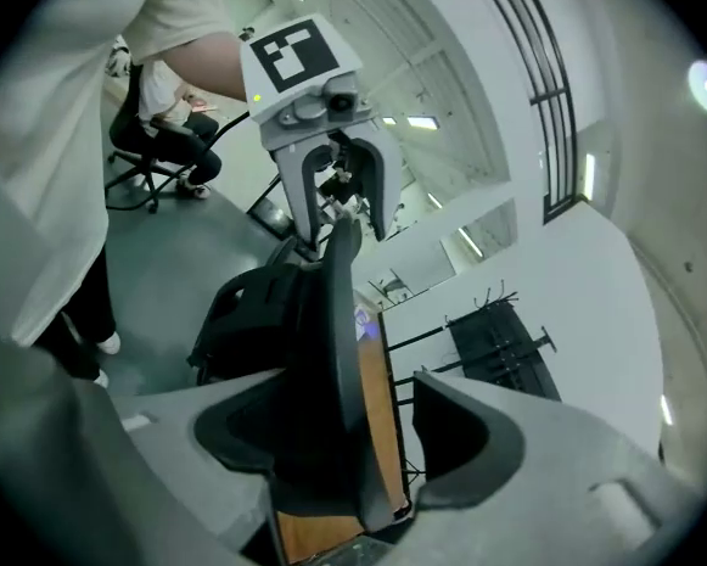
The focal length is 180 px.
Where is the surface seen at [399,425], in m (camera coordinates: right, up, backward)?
(0.514, -1.609, -1.745)

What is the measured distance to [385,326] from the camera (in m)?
2.732

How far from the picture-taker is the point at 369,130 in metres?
0.138

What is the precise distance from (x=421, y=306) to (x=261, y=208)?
231.7 centimetres

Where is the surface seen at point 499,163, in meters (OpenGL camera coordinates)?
(1.449, 1.175, -1.320)

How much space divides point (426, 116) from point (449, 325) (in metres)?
2.774

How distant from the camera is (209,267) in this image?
40.69 inches

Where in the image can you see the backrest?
(336, 330)

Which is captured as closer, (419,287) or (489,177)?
(489,177)

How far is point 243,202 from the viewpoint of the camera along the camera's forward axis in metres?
1.652

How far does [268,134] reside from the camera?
0.135m

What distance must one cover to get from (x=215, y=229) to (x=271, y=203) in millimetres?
711

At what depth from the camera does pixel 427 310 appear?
2.375 meters

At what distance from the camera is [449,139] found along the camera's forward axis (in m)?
2.324

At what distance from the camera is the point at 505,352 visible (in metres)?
1.254

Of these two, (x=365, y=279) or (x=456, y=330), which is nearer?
(x=456, y=330)

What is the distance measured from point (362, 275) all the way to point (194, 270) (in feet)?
5.718

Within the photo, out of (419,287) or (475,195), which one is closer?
(475,195)
